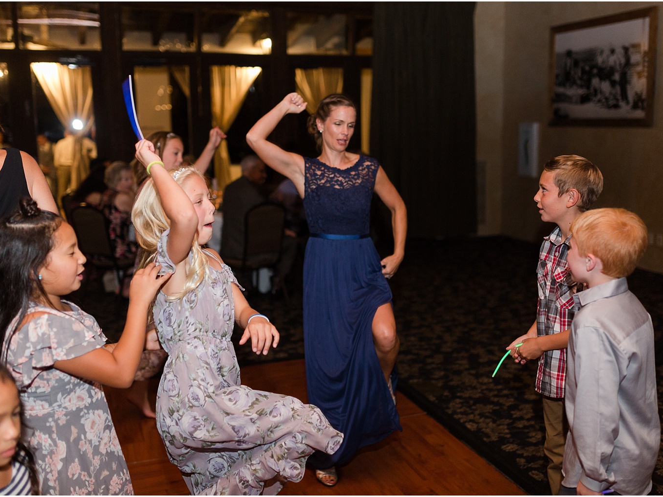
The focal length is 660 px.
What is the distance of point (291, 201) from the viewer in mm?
6608

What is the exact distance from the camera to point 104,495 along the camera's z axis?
69.9 inches

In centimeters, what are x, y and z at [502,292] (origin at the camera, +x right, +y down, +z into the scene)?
(162, 41, 621)

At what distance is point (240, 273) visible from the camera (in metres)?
5.86

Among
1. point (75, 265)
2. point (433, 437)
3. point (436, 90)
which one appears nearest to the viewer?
point (75, 265)

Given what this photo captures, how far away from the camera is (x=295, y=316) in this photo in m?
5.49

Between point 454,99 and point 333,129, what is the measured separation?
252 inches

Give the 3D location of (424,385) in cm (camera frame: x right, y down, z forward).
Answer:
(56, 83, 397)

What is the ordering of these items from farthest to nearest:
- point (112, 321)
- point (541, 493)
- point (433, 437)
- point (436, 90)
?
point (436, 90) → point (112, 321) → point (433, 437) → point (541, 493)

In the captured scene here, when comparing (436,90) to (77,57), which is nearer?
(77,57)

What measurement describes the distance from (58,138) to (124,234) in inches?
112

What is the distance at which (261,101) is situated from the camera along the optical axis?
8465 mm

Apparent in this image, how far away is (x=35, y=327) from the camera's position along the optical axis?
161cm

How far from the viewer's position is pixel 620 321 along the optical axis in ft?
5.45

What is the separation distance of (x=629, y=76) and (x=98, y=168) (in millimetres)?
5746

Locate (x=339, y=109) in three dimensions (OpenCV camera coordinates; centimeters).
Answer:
(4, -64, 304)

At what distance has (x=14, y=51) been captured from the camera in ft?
24.3

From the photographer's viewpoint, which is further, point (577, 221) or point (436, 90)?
point (436, 90)

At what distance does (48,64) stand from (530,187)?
6255 millimetres

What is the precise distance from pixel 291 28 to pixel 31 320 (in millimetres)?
7514

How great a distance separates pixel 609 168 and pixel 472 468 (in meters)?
5.65

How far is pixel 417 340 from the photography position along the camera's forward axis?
4841mm

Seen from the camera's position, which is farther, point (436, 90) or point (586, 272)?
point (436, 90)
